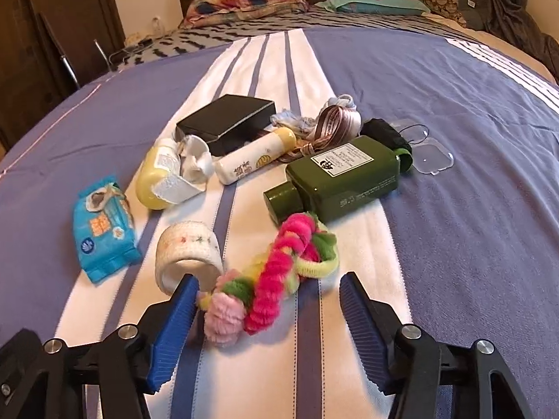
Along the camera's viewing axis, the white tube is 20cm out.
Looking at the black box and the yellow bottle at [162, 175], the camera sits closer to the yellow bottle.
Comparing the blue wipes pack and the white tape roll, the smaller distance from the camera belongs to the white tape roll.
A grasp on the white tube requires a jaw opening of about 2cm.
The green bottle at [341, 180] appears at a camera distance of 14cm.
